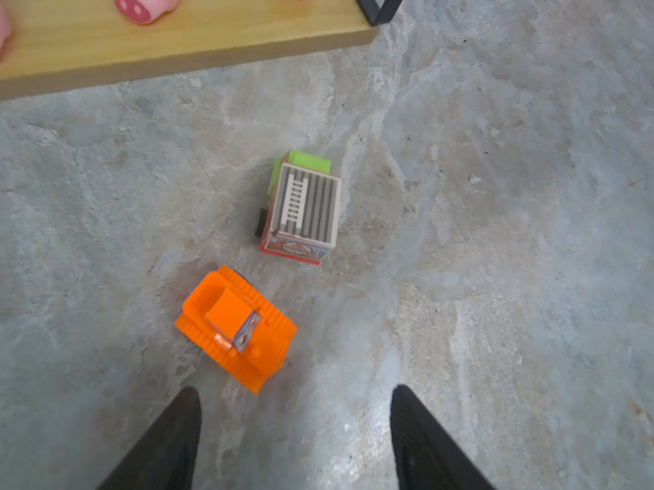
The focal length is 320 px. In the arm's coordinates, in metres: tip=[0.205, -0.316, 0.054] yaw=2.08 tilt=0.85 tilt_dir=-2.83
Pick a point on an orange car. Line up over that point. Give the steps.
Orange car: pixel (235, 328)
Spot straight below the gripper: (270, 388)
Error right in the image: about -0.017 m
Error up in the image: about 0.020 m
Image right, in the arm's axes = (cos(yaw), sin(yaw)) = (cos(2.08), sin(2.08)) = (-0.487, 0.873)
Image up, in the arm's axes = (-sin(yaw), cos(yaw)) = (-0.873, -0.487)
Move = error right * image right + error up * image up = -0.017 * (-0.487, 0.873) + 0.020 * (-0.873, -0.487) = (-0.009, -0.025) m
New position = tip + move = (0.205, -0.316) + (-0.009, -0.025) = (0.196, -0.341) m
Length of the move = sqrt((-0.009)^2 + (-0.025)^2) = 0.027 m
Already lined up (within 0.02 m)? 0.027 >= 0.02, so no
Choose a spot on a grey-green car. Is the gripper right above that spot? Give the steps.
Grey-green car: pixel (304, 208)
Spot straight below the gripper: (270, 388)
Error right in the image: about 0.005 m
Error up in the image: about 0.061 m
Image right, in the arm's axes = (cos(yaw), sin(yaw)) = (cos(2.08), sin(2.08)) = (-0.487, 0.873)
Image up, in the arm's axes = (-sin(yaw), cos(yaw)) = (-0.873, -0.487)
Move = error right * image right + error up * image up = 0.005 * (-0.487, 0.873) + 0.061 * (-0.873, -0.487) = (-0.056, -0.025) m
New position = tip + move = (0.205, -0.316) + (-0.056, -0.025) = (0.149, -0.341) m
Length of the move = sqrt((-0.056)^2 + (-0.025)^2) = 0.061 m
Lined up (within 0.02 m)? 0.061 >= 0.02, so no
